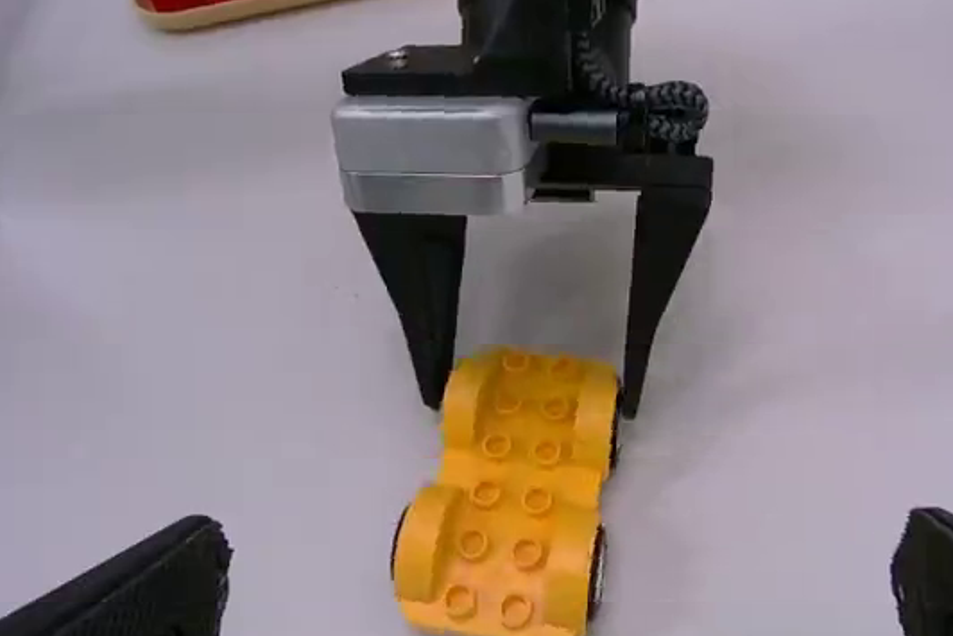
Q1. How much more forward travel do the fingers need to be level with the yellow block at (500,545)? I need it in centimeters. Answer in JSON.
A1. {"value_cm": 8.0}

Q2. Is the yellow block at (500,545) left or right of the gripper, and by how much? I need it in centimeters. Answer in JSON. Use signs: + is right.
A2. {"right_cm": -1.8}

